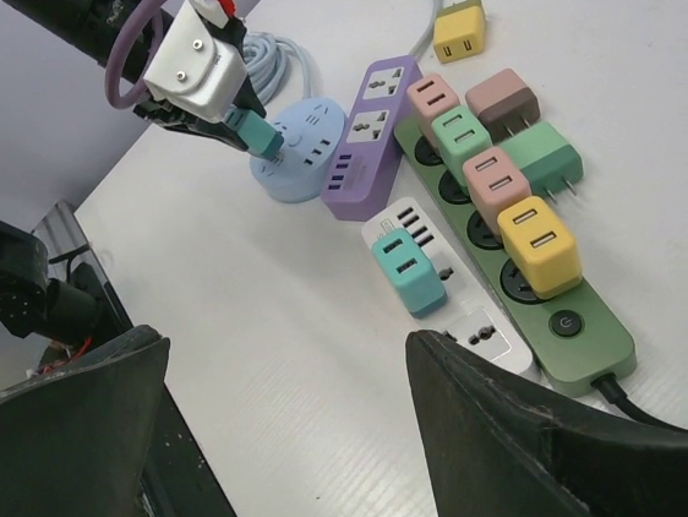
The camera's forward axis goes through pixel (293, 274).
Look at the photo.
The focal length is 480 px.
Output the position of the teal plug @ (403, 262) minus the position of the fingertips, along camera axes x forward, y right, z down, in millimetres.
(136, 68, -25)

